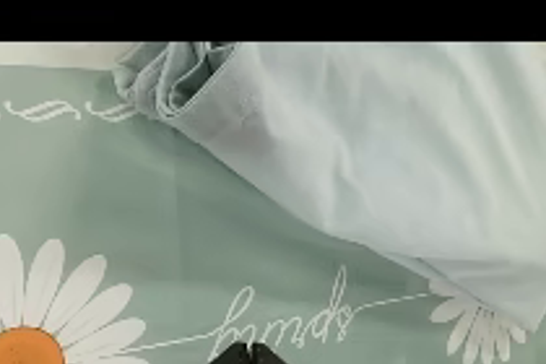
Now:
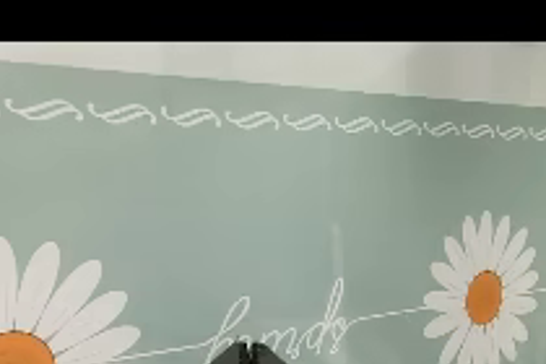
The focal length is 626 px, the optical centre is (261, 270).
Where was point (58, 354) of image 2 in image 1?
[66, 347]
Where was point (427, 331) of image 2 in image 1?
[435, 316]
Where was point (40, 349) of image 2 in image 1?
[48, 343]
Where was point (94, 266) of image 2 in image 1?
[99, 261]
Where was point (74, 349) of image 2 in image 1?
[82, 342]
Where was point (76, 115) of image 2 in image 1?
[75, 115]
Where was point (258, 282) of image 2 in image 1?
[261, 272]
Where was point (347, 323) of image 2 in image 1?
[352, 311]
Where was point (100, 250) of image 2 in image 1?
[104, 245]
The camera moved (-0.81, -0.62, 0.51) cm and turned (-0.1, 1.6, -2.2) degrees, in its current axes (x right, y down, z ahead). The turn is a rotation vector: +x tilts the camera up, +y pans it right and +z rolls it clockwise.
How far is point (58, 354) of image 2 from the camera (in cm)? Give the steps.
Match in image 1: (66, 347)
Lens distortion: small
Corrected for the turn = (66, 347) rotated by (0.1, -1.6, 2.2) degrees = (44, 339)
Shift in y = 339 - 354 = -15 px
Pixels from centre = 339 - 270 = 69 px
Depth = (focal length * move down - pixels from centre * move ahead) / shift = (626 * (-0.62) - 69 * 0.51) / (-15) = (-388.12 - 35.19) / (-15) = -423.31 / (-15) = 28.2 cm
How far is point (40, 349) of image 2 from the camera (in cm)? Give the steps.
Match in image 1: (48, 343)
Lens distortion: small
Corrected for the turn = (48, 343) rotated by (0.1, -1.6, 2.2) degrees = (26, 334)
Shift in y = 334 - 349 = -15 px
Pixels from centre = 334 - 270 = 64 px
Depth = (focal length * move down - pixels from centre * move ahead) / shift = (626 * (-0.62) - 64 * 0.51) / (-15) = (-388.12 - 32.64) / (-15) = -420.76 / (-15) = 28.1 cm
